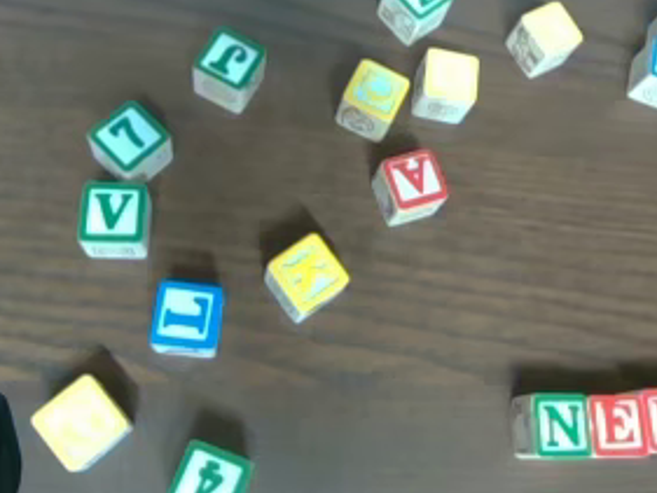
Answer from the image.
How far should the jaws open to grab the yellow-edged cube at pixel (375, 94)?
(a) 9 cm (b) 2 cm (c) 3 cm (d) 5 cm
c
Identify whichever of the yellow-topped cube at pixel (83, 424) and the yellow-edged cube at pixel (375, 94) lies farther from the camera.
(a) the yellow-edged cube (b) the yellow-topped cube
a
What is the Euclidean distance between the yellow-topped cube at pixel (83, 424) and the yellow-edged cube at pixel (375, 94)?
(a) 10 cm (b) 22 cm (c) 5 cm (d) 46 cm
b
